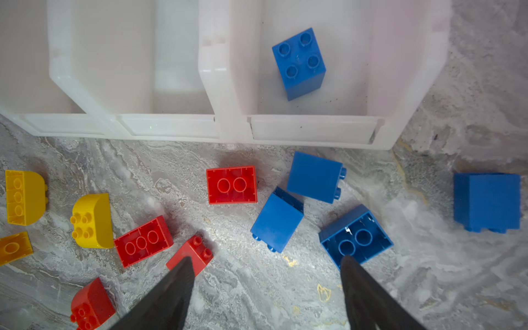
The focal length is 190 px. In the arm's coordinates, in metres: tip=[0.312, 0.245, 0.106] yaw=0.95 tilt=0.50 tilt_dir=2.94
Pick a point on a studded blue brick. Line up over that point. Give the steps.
Studded blue brick: at (281, 214)
Going straight down, the gripper lands at: (279, 223)
Offset right in the picture ≈ 0.002 m
Offset up in the picture ≈ 0.006 m
Picture right, in the arm's axes = (cos(yaw), sin(yaw)) = (cos(0.95), sin(0.95)) = (0.582, 0.813)
Picture up, in the arm's axes = (-sin(yaw), cos(yaw)) = (-0.813, 0.582)
Move = offset right × picture right + offset up × picture up = 0.002 × (0.582, 0.813) + 0.006 × (-0.813, 0.582) = (-0.004, 0.005) m
New position = tip + move = (0.312, 0.245) + (-0.004, 0.005) = (0.308, 0.250) m
Length of the move = √((-0.004)² + 0.005²) = 0.006 m
Lined up before moving (within 0.02 m)? 0.006 < 0.02, so yes
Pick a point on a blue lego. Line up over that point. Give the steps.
Blue lego: at (297, 54)
Going straight down, the gripper lands at: (279, 223)
Offset right in the picture ≈ 0.016 m
Offset up in the picture ≈ 0.122 m
Picture right, in the arm's axes = (cos(yaw), sin(yaw)) = (cos(0.95), sin(0.95)) = (0.582, 0.813)
Picture up, in the arm's axes = (-sin(yaw), cos(yaw)) = (-0.813, 0.582)
Move = offset right × picture right + offset up × picture up = 0.016 × (0.582, 0.813) + 0.122 × (-0.813, 0.582) = (-0.090, 0.084) m
New position = tip + move = (0.312, 0.245) + (-0.090, 0.084) = (0.222, 0.329) m
Length of the move = √((-0.090)² + 0.084²) = 0.123 m
Lined up before moving (within 0.02 m)? 0.123 ≥ 0.02, so no
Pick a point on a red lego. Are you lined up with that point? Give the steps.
Red lego: at (149, 238)
Going straight down, the gripper lands at: (279, 223)
Offset right in the picture ≈ -0.139 m
Offset up in the picture ≈ -0.028 m
Picture right, in the arm's axes = (cos(yaw), sin(yaw)) = (cos(0.95), sin(0.95)) = (0.582, 0.813)
Picture up, in the arm's axes = (-sin(yaw), cos(yaw)) = (-0.813, 0.582)
Move = offset right × picture right + offset up × picture up = -0.139 × (0.582, 0.813) + (-0.028) × (-0.813, 0.582) = (-0.058, -0.129) m
New position = tip + move = (0.312, 0.245) + (-0.058, -0.129) = (0.254, 0.116) m
Length of the move = √((-0.058)² + (-0.129)²) = 0.141 m
Lined up (within 0.02 m)? 0.141 ≥ 0.02, so no
